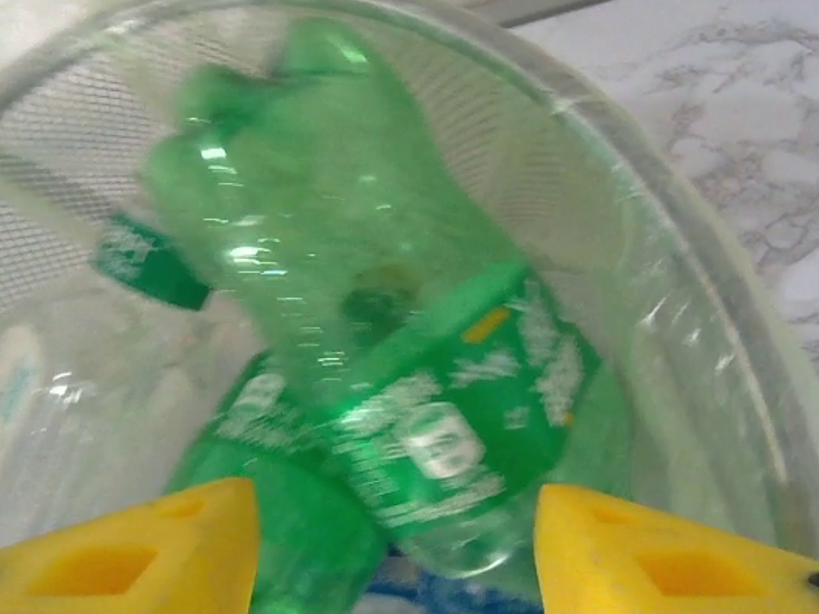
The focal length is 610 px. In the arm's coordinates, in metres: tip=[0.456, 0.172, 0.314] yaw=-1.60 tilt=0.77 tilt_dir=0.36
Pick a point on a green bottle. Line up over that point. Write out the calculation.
Green bottle: pixel (323, 545)
Where the gripper would land: (441, 501)
Offset right in the image ≈ -0.034 m
Offset up in the image ≈ -0.012 m
Image right, in the arm's axes = (cos(yaw), sin(yaw)) = (cos(-1.60), sin(-1.60)) = (-0.029, -1.000)
Image up, in the arm's axes = (-sin(yaw), cos(yaw)) = (1.000, -0.029)
Move = offset right × image right + offset up × image up = -0.034 × (-0.029, -1.000) + (-0.012) × (1.000, -0.029) = (-0.011, 0.034) m
Goal = tip + move = (0.456, 0.172) + (-0.011, 0.034) = (0.445, 0.206) m
Length of the move = √((-0.011)² + 0.034²) = 0.036 m
Lined up before moving (within 0.02 m)? 0.036 ≥ 0.02, so no
